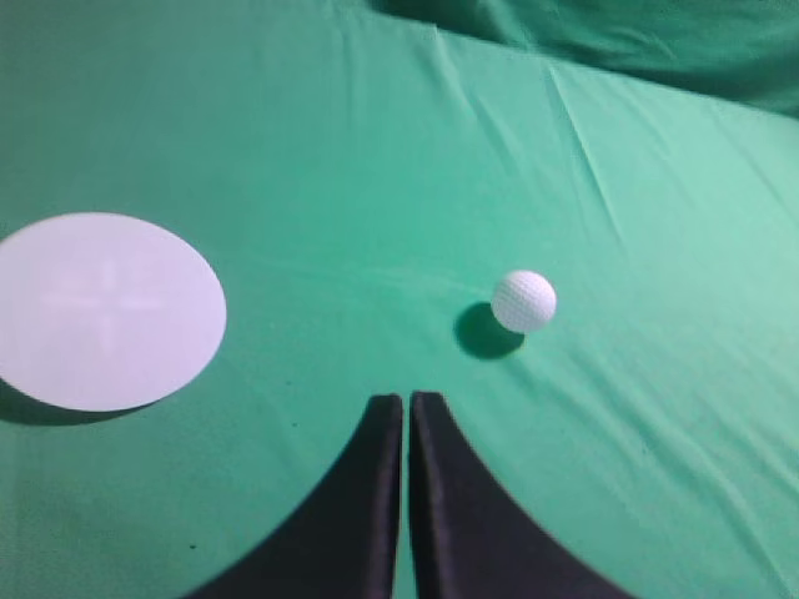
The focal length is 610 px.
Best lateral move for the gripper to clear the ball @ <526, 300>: left.
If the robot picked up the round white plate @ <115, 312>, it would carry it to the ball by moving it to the right in the frame.
